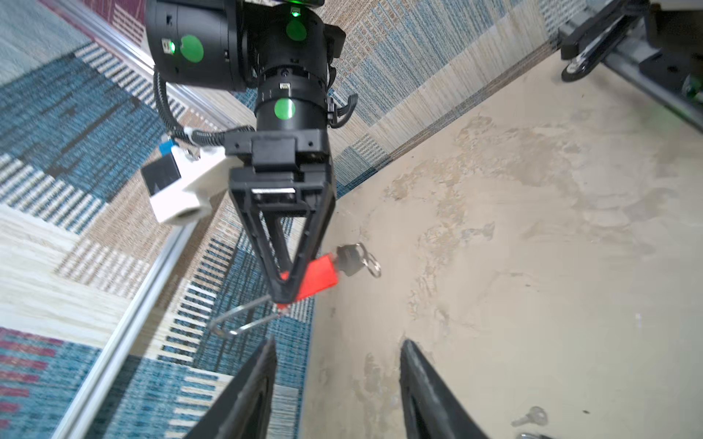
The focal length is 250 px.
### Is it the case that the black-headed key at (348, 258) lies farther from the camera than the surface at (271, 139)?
Yes.

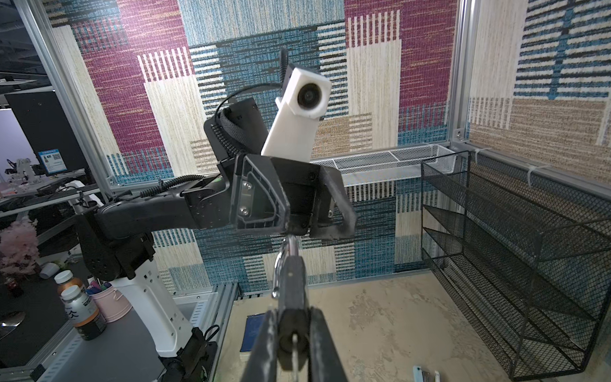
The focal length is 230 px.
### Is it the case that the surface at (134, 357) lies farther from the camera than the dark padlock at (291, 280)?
Yes.

